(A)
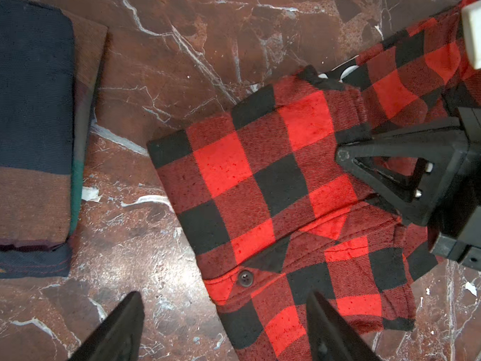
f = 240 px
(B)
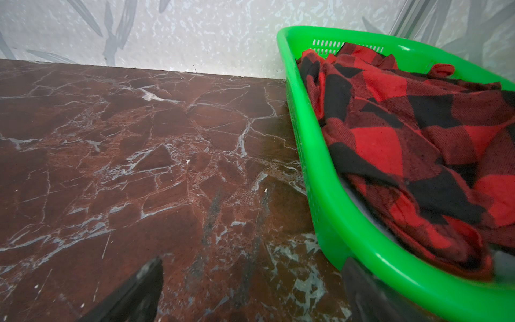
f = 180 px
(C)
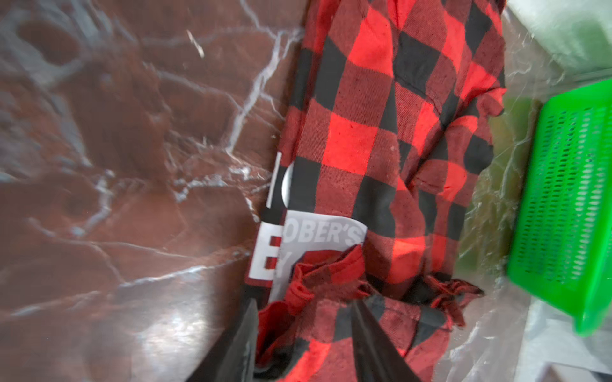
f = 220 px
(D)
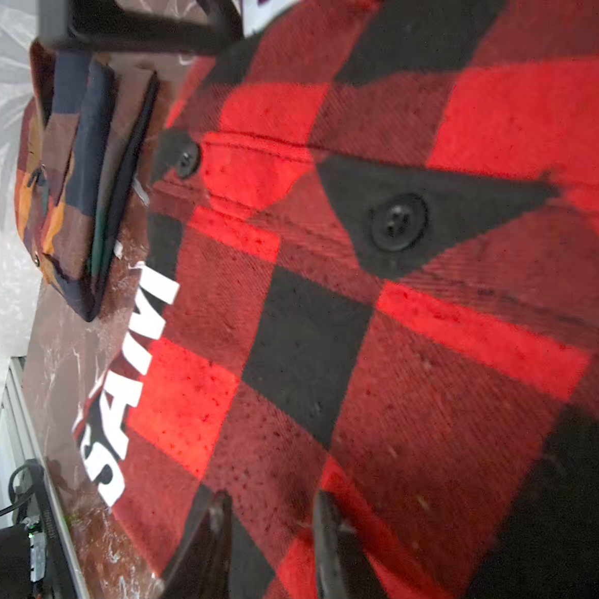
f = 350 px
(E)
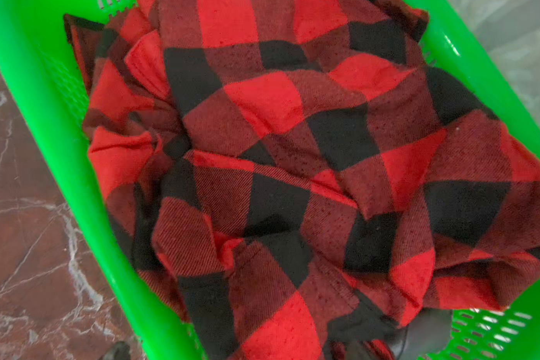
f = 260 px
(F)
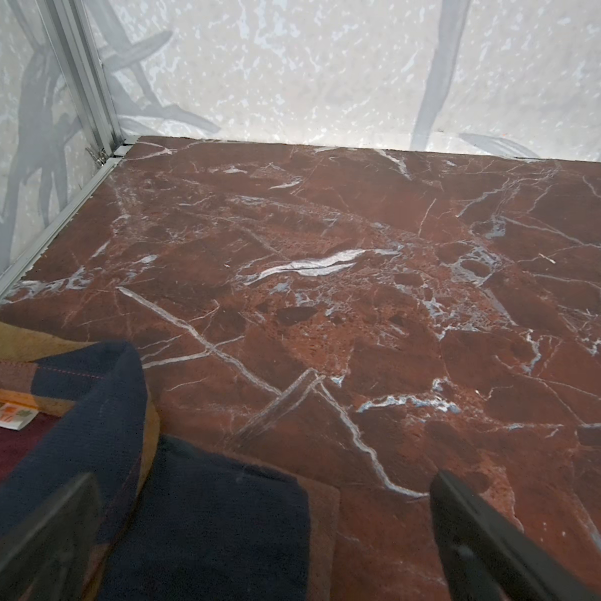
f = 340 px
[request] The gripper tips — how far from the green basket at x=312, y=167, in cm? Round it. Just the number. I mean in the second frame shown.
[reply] 6
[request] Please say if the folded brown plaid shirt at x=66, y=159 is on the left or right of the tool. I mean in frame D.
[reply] left
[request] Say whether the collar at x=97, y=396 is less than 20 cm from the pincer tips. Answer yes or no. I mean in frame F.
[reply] Yes.
